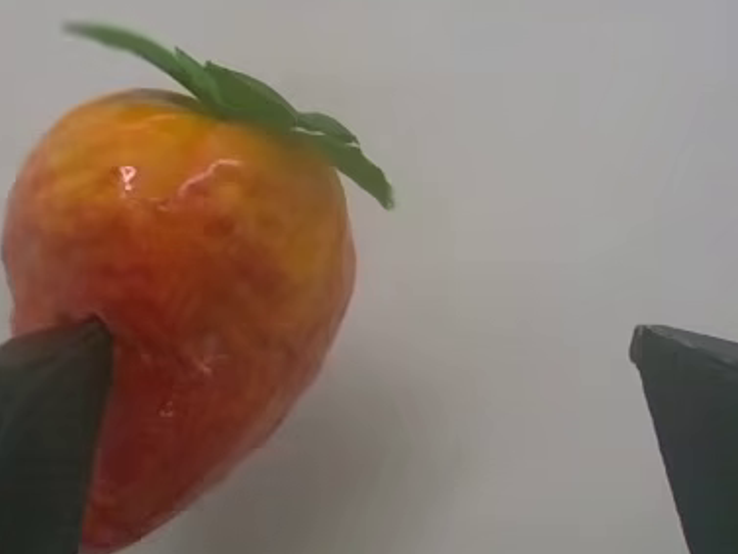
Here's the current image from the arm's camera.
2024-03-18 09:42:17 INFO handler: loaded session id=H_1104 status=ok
please estimate depth for pixel (637, 335)
Report lengths in m. -> 0.107
Let me know the depth of pixel (276, 367). Report lengths in m. -> 0.113
Can you tell how far the strawberry located at (179, 312) is from the camera? Report lengths in m. -> 0.102
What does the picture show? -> A glossy red and yellow toy strawberry with green leaves lies on a pale surface, with two dark gripper fingers at the edges.
Please determine how far apart pixel (153, 124) and the strawberry located at (179, 312) are. Report lengths in m. -> 0.027
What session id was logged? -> H_1104
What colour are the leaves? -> The leaves are green.
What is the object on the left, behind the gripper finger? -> It looks like an artificial strawberry.
